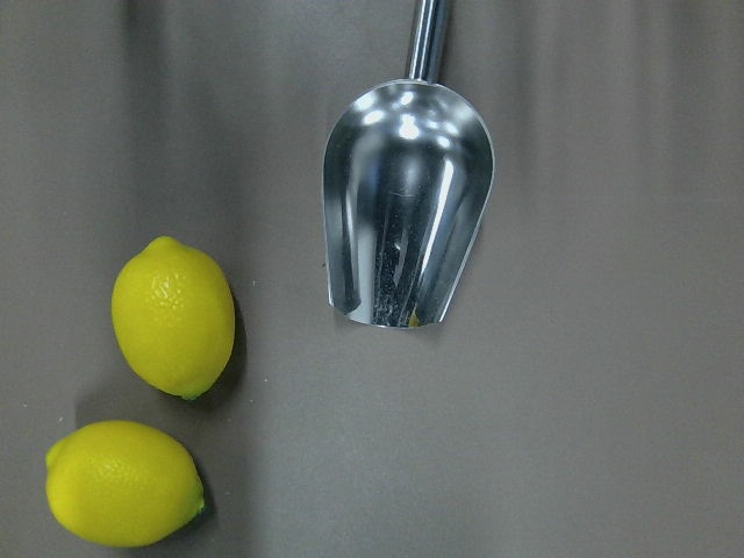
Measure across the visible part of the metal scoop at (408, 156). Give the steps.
Physical size ≈ 15.6 cm
Edge pixels: (408, 61), (408, 327)
Size in the image = 327 - 61 = 266 px
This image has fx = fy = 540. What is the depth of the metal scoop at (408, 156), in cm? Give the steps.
Distance = focal length * physical size / size in the image = 540 * 15.6 / 266 = 31.7 cm
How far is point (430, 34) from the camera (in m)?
0.292
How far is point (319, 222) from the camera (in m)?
0.343
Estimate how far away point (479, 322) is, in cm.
34.9
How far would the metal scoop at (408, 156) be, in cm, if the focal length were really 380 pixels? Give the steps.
Distance = focal length * physical size / size in the image = 380 * 15.6 / 266 = 22.3 cm
